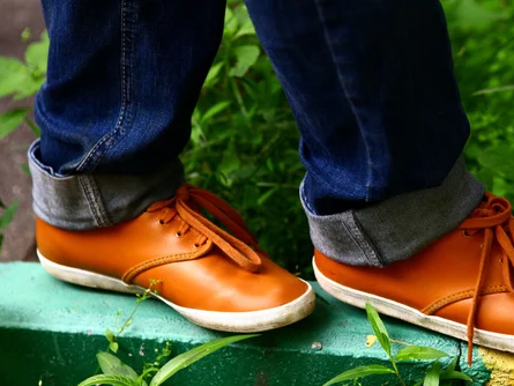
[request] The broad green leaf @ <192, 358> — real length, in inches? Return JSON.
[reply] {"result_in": 3.9}
